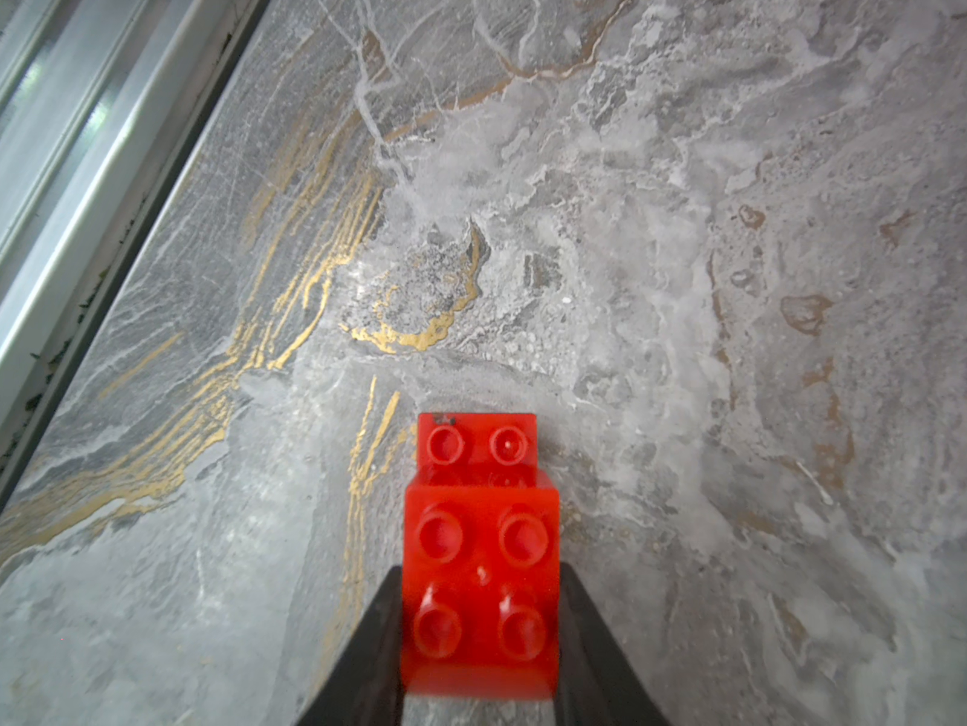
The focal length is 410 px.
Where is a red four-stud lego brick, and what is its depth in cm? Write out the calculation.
Position in the image: (479, 573)
Opposite edges: (404, 554), (558, 557)
Size in the image = √((558 - 404)² + (557 - 554)²) = 154 px
Actual size ≈ 3.1 cm
Distance from the camera = focal length · actual size / size in the image = 410 · 3.1 / 154 = 8.3 cm
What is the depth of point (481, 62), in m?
0.14
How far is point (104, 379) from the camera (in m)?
0.13
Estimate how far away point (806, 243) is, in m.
0.13
